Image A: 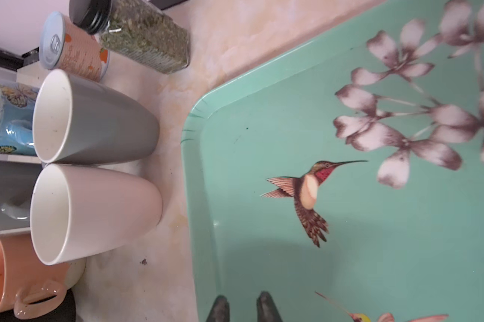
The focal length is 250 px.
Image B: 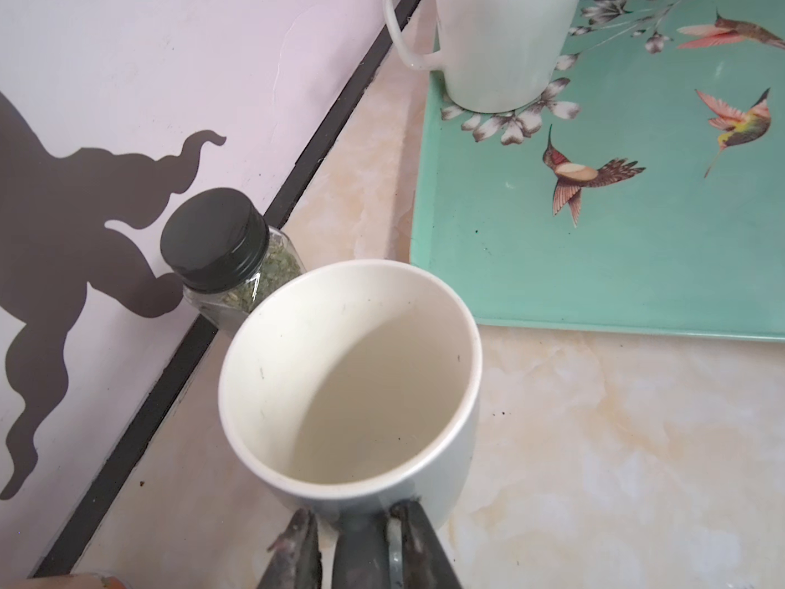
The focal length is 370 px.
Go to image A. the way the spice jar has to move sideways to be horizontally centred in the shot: right.
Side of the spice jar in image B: left.
